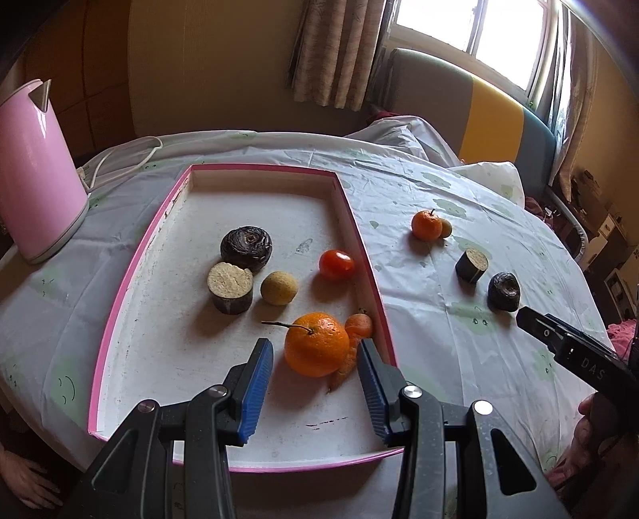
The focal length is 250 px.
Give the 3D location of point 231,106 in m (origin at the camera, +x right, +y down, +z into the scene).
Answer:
(-0.459, -0.823, 1.065)

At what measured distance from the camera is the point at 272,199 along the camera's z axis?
10.92 inches

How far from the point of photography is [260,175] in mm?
284

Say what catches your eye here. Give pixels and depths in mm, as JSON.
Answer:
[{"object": "stemmed orange", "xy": [317, 345], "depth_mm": 131}, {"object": "pink-rimmed white tray", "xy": [132, 280], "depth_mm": 146}]

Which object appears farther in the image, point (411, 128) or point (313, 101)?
point (313, 101)

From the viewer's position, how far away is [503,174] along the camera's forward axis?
22.66 inches

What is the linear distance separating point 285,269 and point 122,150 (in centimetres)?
47.2

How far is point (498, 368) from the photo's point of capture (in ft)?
0.558

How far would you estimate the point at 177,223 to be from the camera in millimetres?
225

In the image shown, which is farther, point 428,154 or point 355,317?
point 428,154

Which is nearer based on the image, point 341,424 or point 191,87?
point 341,424

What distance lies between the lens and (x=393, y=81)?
81.6 centimetres

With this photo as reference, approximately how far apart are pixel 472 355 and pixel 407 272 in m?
0.106

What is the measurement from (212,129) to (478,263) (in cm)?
141.5

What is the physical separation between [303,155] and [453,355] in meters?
0.343

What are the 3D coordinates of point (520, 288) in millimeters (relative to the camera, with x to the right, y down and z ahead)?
(285, 34, 260)

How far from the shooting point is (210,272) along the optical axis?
161 mm

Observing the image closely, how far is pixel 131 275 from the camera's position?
0.145m
